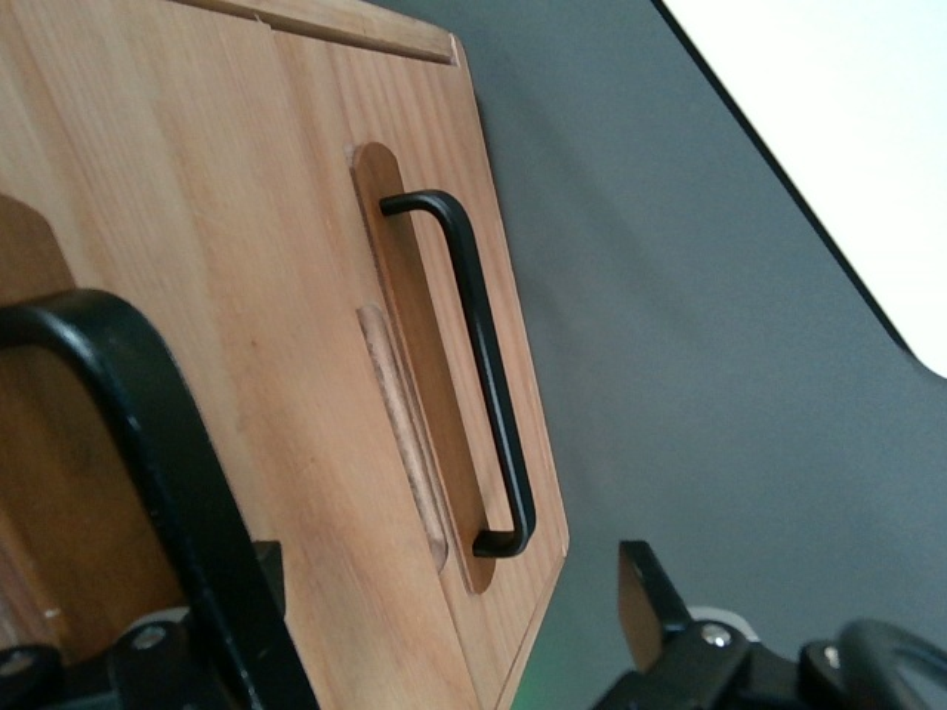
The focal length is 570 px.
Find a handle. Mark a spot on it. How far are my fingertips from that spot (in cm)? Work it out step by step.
Where the fingertips would meet: at (444, 551), depth ≈ 15.5 cm
Handle: at (104, 339), depth ≈ 8.9 cm
Forward = object depth - fingertip depth = 8.9 - 15.5 = -6.6 cm
Right of the fingertips ≈ -4.9 cm
Down from the fingertips ≈ -5.6 cm
Distance = √(forward² + right² + down²) = √((-6.6)² + (-4.9)² + (-5.6)²) = 9.9 cm
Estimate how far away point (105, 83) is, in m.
0.126
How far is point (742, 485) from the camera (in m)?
0.347
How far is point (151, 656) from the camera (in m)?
0.095
